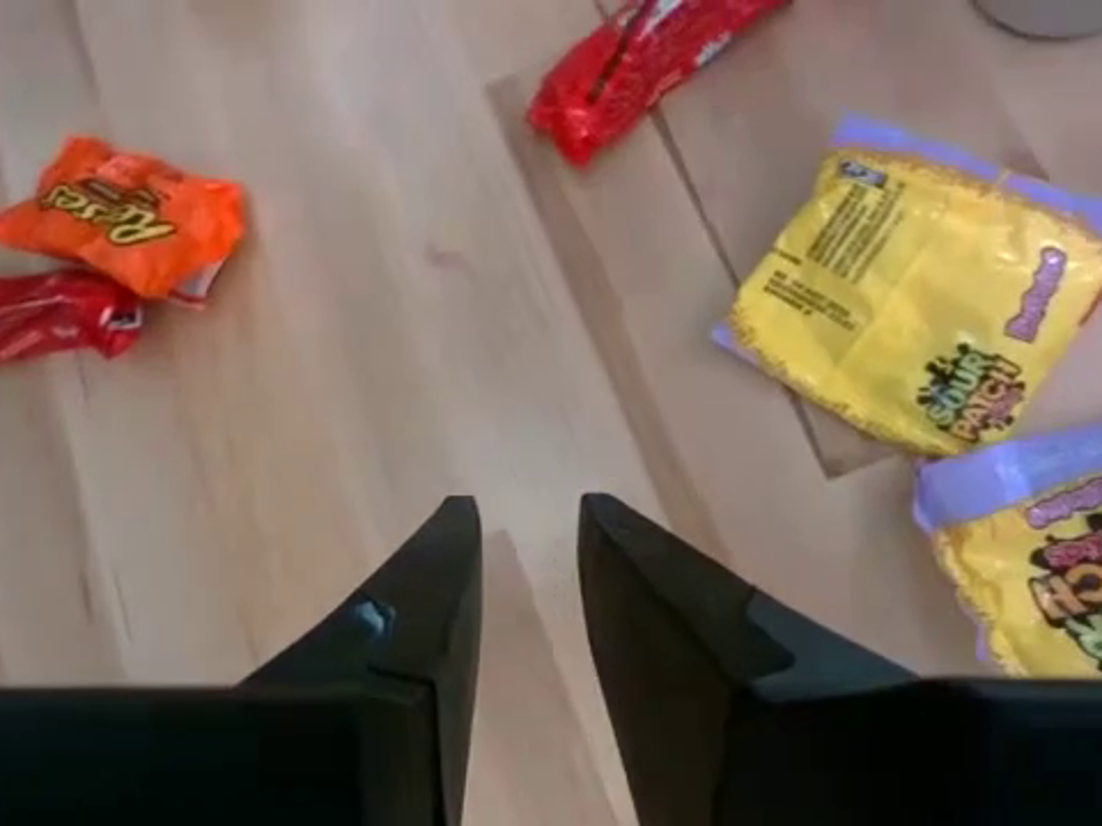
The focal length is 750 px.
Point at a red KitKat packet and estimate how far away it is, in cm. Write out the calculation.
Location: (8, 320)
Opposite edges: (30, 276), (30, 356)
Apparent span = 356 - 276 = 80 px
Physical span ≈ 2.7 cm
Depth = focal length · physical span / apparent span = 750 · 2.7 / 80 = 25.3 cm
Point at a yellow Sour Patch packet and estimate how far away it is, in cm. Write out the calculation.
Location: (935, 274)
Opposite edges: (809, 203), (1061, 354)
Apparent span = √((1061 - 809)² + (354 - 203)²) = 294 px
Physical span ≈ 7.2 cm
Depth = focal length · physical span / apparent span = 750 · 7.2 / 294 = 18.4 cm
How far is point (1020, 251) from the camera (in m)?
0.185
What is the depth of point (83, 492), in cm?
25.2
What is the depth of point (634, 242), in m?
0.224
